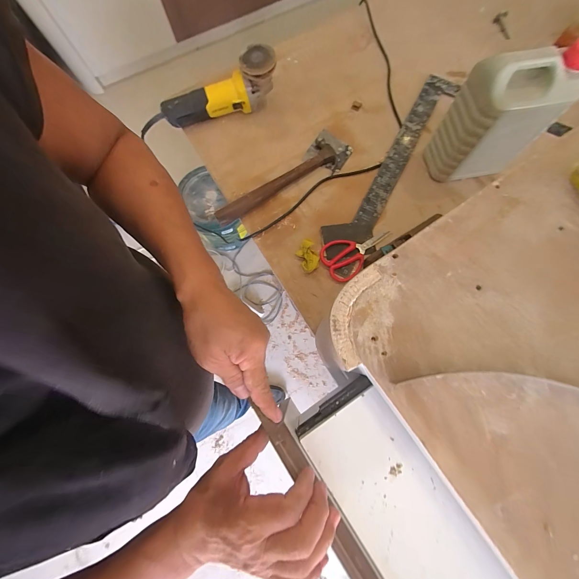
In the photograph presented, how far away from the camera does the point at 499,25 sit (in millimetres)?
750

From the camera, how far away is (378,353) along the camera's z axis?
0.296 m

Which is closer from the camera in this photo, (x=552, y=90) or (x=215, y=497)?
(x=215, y=497)

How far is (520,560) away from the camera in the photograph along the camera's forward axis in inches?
9.52

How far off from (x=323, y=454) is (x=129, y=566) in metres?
0.200

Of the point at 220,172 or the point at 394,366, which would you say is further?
the point at 220,172

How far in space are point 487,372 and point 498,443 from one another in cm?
6.9

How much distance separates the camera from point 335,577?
1.062 metres

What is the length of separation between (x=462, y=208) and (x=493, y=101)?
0.260m

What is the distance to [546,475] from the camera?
0.263m

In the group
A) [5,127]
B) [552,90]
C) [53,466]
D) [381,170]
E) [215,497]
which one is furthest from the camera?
[381,170]

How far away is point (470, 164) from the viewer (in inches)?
22.72

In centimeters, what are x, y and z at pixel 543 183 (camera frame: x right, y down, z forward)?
(32.1, -13.3, 34.0)

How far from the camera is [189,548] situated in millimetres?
248

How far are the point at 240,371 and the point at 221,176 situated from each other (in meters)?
0.519

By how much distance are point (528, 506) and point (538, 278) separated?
234mm

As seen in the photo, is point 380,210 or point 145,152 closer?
point 145,152

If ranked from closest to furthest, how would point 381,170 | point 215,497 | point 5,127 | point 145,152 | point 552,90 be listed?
point 5,127
point 215,497
point 145,152
point 552,90
point 381,170

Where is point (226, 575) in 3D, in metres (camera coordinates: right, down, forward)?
(-0.247, 1.117, 1.049)

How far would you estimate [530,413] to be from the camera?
27.7 cm

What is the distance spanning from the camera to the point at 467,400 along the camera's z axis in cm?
28.0

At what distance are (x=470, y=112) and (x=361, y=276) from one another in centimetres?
42.6

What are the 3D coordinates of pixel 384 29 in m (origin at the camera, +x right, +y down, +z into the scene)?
(0.300, -0.821, 0.850)
